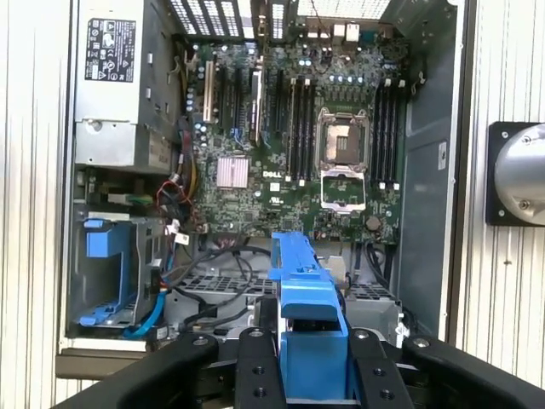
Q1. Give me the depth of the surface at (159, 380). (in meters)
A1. Its depth is about 0.090 m.

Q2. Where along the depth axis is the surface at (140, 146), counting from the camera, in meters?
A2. 0.366 m, roughly.

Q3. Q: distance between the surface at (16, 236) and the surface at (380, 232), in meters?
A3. Close to 0.459 m.

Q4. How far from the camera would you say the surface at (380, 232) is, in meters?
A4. The surface at (380, 232) sits about 0.505 m away.

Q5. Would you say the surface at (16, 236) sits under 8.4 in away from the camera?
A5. No.

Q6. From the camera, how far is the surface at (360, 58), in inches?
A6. It's 19.5 in away.

